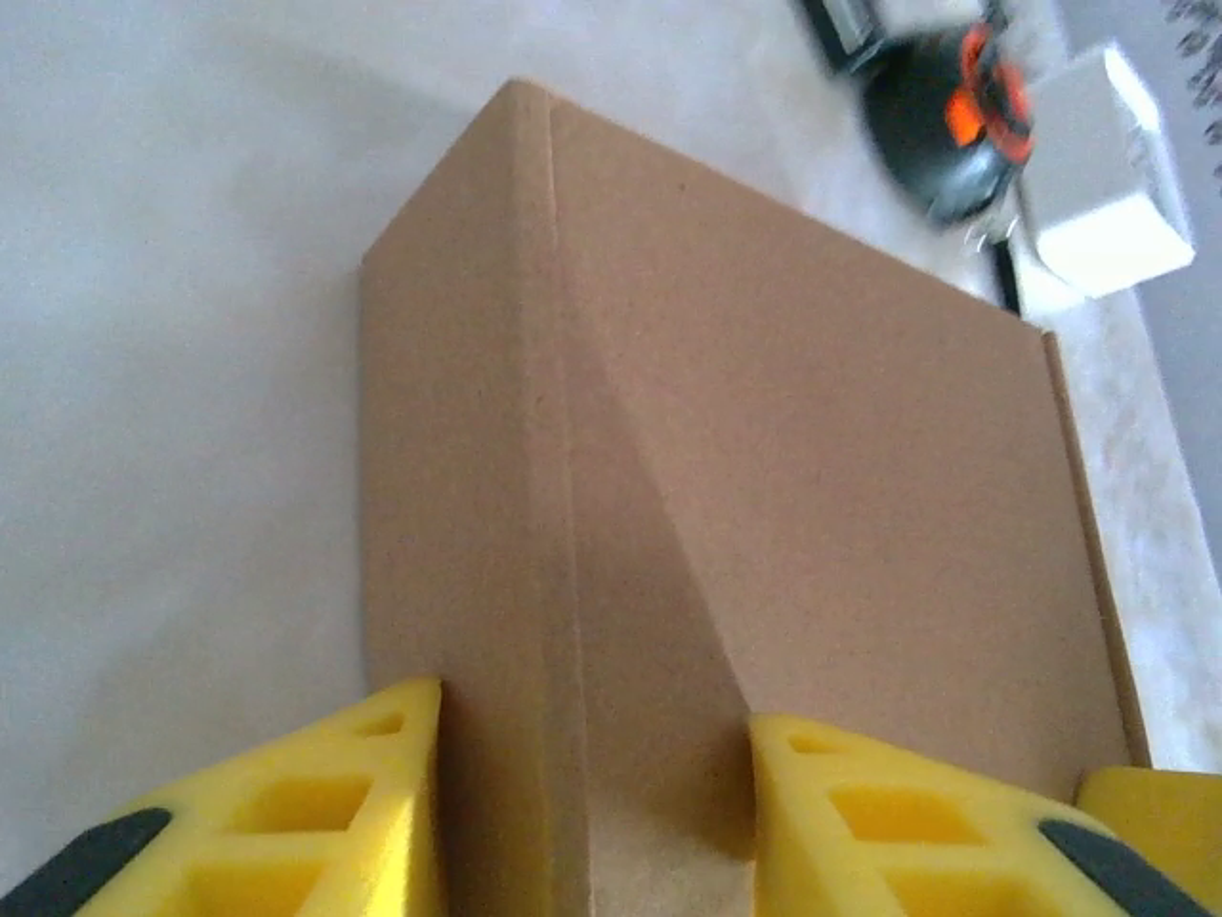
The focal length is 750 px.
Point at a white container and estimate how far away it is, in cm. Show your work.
Location: (1110, 230)
Edges: (1065, 68), (1125, 287)
Span in pixels = sqrt((1125 - 1065)**2 + (287 - 68)**2) = 227 px
Physical span ~ 10.2 cm
Depth = focal length * physical span / span in pixels = 750 * 10.2 / 227 = 33.7 cm
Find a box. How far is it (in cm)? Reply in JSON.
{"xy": [707, 467], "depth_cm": 9.8}
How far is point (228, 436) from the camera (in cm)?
10.7
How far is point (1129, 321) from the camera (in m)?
0.395
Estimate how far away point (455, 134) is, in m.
0.145
